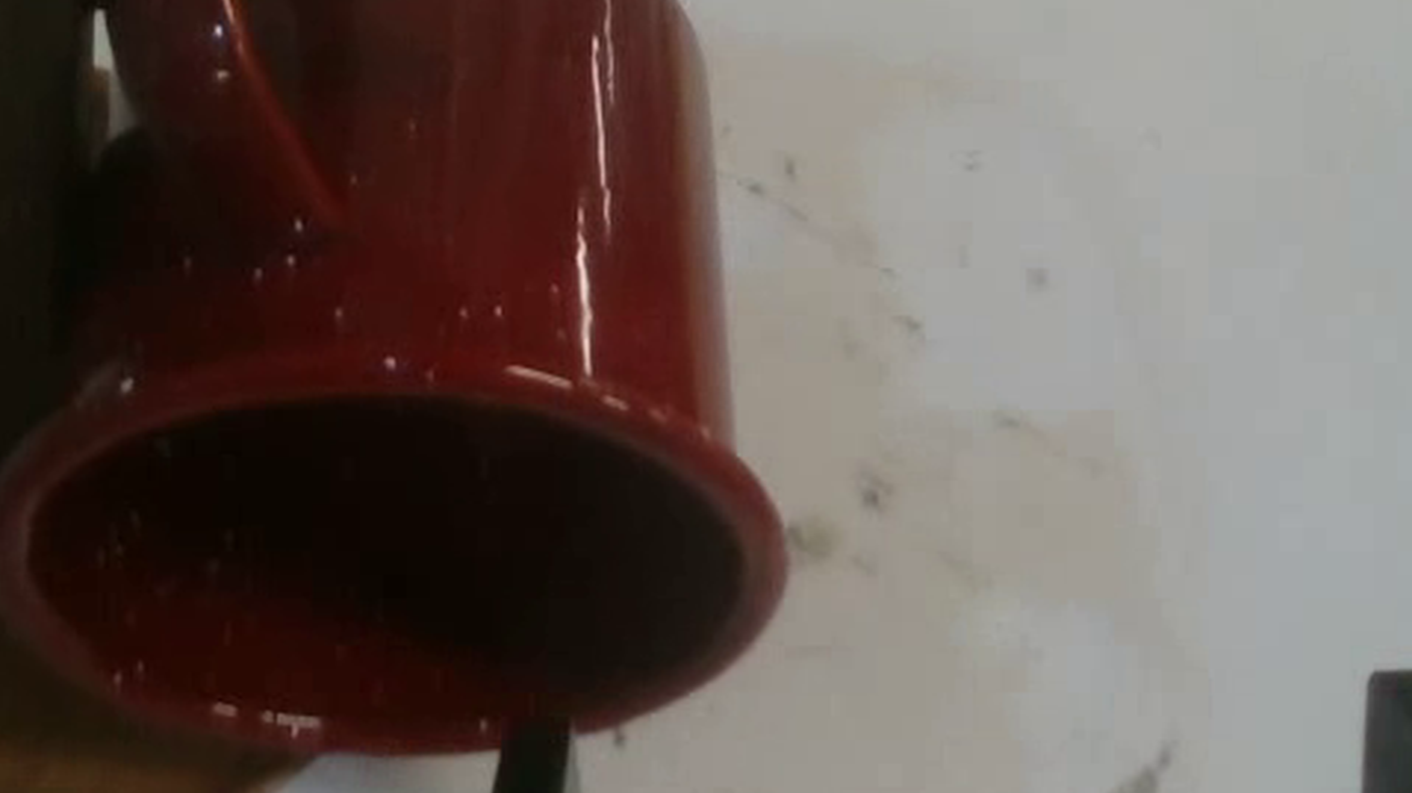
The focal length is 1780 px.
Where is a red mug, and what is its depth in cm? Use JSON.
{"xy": [384, 479], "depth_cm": 27.5}
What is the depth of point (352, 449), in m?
0.28
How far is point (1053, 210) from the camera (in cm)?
39.3
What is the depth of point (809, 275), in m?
0.36
